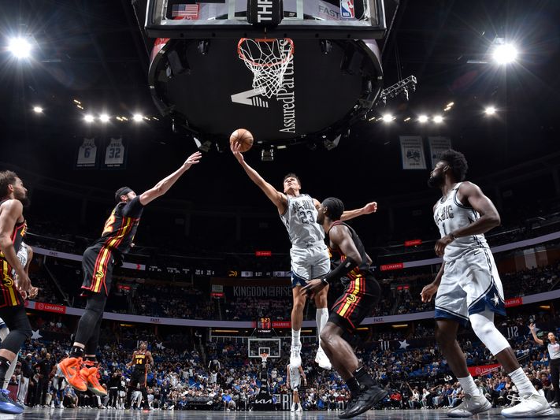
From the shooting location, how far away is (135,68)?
17.5 m

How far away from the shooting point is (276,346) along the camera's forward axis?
95.4ft

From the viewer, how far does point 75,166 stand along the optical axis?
21635 millimetres

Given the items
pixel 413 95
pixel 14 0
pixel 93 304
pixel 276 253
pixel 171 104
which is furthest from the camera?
pixel 276 253

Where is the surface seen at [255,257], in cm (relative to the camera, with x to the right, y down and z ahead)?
(-185, 356, 3438)

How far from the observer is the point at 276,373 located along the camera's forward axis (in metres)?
24.7

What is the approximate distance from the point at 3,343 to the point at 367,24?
4.85 metres

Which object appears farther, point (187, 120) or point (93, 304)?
point (187, 120)

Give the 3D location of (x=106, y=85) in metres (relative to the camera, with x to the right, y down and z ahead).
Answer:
(-7.06, -5.07, 18.44)

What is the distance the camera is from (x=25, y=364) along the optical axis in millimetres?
11512

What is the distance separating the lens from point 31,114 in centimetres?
2108

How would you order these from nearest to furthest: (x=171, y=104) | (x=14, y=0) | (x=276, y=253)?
(x=171, y=104) < (x=14, y=0) < (x=276, y=253)

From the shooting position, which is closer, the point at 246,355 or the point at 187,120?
the point at 187,120

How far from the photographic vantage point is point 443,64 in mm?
17519

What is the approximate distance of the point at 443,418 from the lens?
4053 millimetres

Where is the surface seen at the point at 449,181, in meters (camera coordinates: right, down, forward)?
(1.70, -0.28, 4.62)

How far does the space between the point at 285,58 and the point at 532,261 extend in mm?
28669

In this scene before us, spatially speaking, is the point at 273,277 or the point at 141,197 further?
the point at 273,277

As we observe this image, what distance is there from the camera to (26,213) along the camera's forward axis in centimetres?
2907

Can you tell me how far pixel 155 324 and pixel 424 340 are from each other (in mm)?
17210

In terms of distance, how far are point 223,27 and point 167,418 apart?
4.31 meters

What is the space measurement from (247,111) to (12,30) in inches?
405

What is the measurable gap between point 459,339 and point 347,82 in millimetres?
21883
